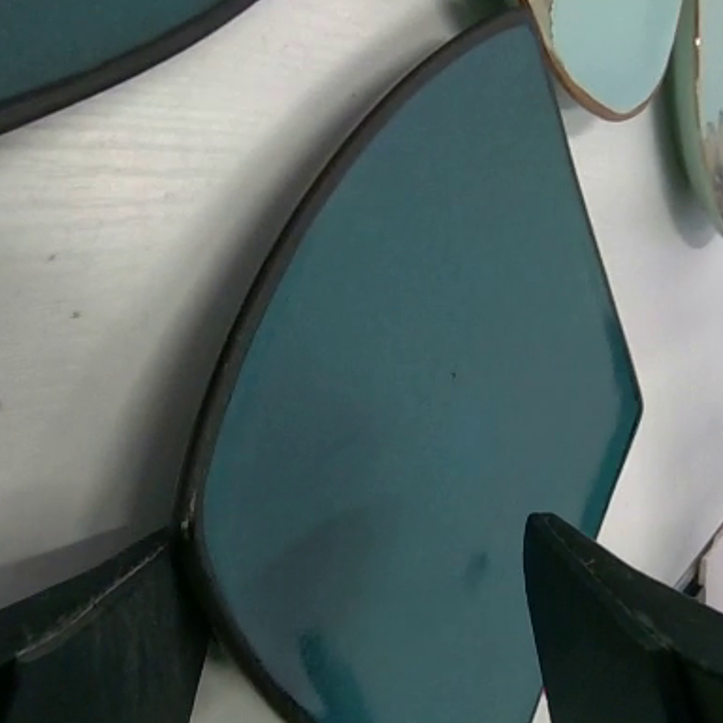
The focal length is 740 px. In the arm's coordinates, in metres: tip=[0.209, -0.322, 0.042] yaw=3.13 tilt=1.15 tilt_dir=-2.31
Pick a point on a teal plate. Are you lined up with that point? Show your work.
Teal plate: at (424, 385)
Where the gripper would land if it went straight down: (310, 516)
Error right in the picture ≈ 0.043 m
Error up in the picture ≈ 0.026 m
Picture right, in the arm's axes = (cos(yaw), sin(yaw)) = (cos(3.13), sin(3.13)) = (-1.000, 0.012)
Picture up, in the arm's axes = (-sin(yaw), cos(yaw)) = (-0.012, -1.000)
Move = error right * picture right + error up * picture up = 0.043 * (-1.000, 0.012) + 0.026 * (-0.012, -1.000) = (-0.043, -0.025) m
New position = tip + move = (0.209, -0.322) + (-0.043, -0.025) = (0.166, -0.347) m
Distance to move = sqrt((-0.043)^2 + (-0.025)^2) = 0.050 m
Lined up (within 0.02 m)? 0.050 >= 0.02, so no
